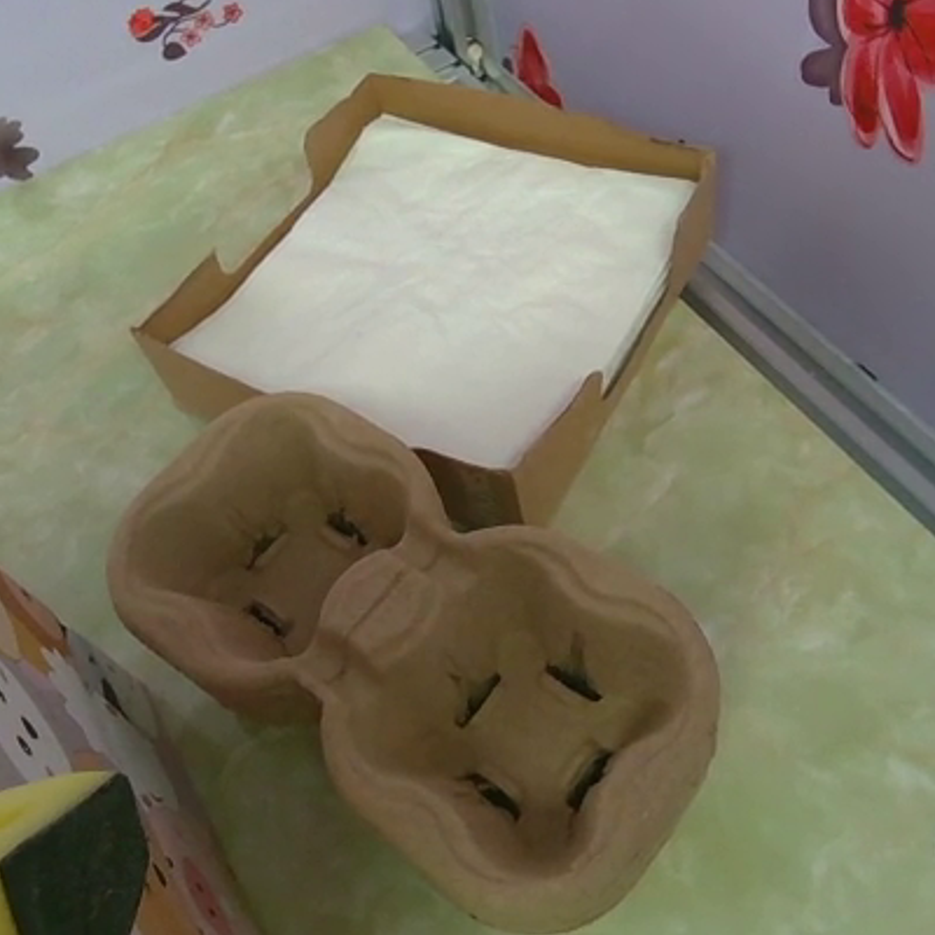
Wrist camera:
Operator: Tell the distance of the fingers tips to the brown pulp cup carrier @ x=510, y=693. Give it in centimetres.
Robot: I estimate 22.3 centimeters.
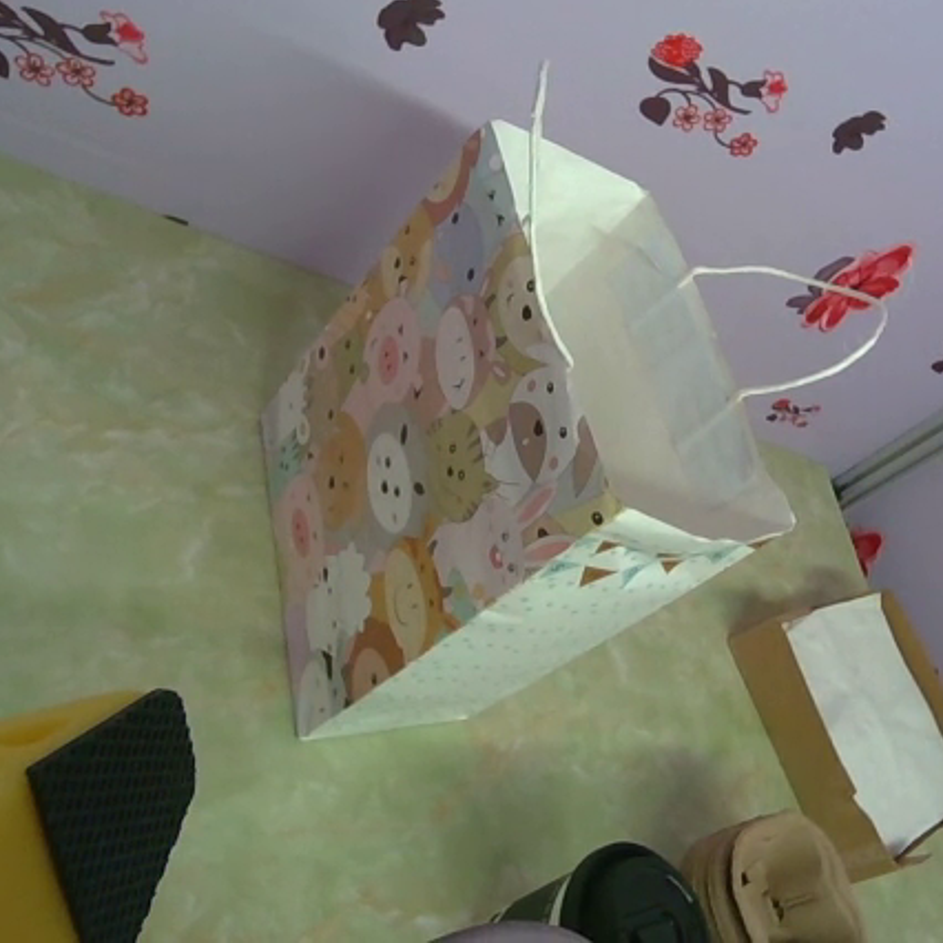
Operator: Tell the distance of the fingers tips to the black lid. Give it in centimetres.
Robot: I estimate 36.1 centimeters.
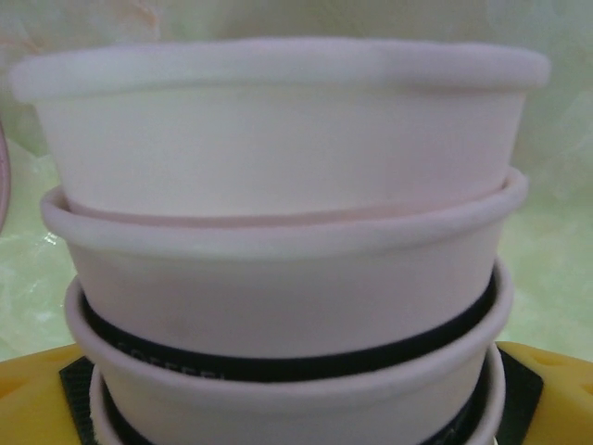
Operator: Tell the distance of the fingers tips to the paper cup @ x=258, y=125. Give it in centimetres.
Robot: I estimate 6.7 centimeters.
